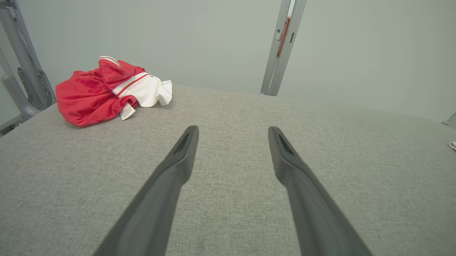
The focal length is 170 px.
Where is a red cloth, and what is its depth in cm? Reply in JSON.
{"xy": [89, 104], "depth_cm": 27.0}
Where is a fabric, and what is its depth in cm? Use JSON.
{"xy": [76, 170], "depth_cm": 20.4}
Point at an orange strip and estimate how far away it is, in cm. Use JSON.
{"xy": [136, 80], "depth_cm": 35.6}
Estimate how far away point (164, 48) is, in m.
0.679
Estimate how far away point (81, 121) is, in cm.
26.3
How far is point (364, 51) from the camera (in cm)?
66.0
